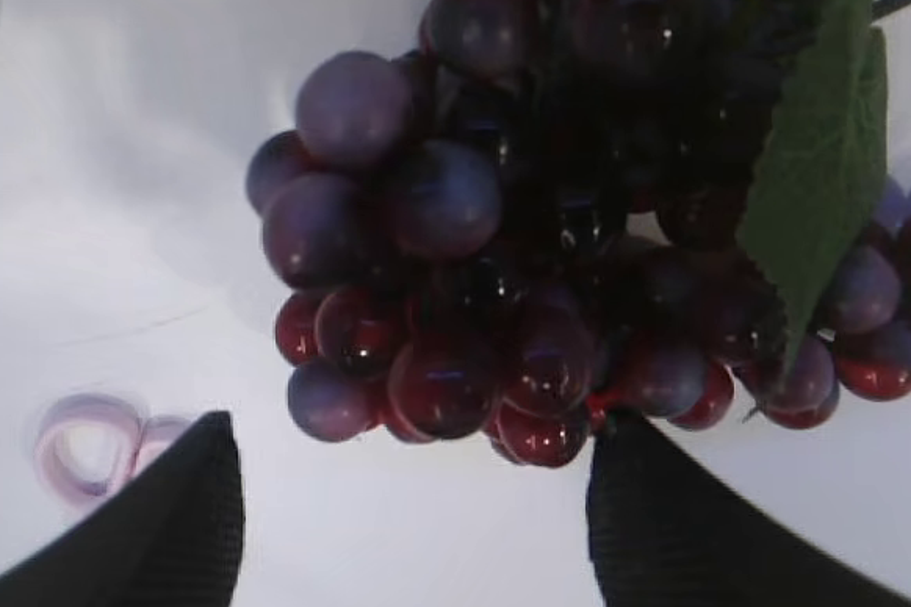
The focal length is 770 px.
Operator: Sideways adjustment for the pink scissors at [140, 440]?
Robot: Estimate: 2.9 in left.
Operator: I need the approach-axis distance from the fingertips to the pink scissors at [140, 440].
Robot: 3.1 in ahead.
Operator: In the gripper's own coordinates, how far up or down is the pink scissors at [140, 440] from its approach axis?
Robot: Go 2.4 in down.
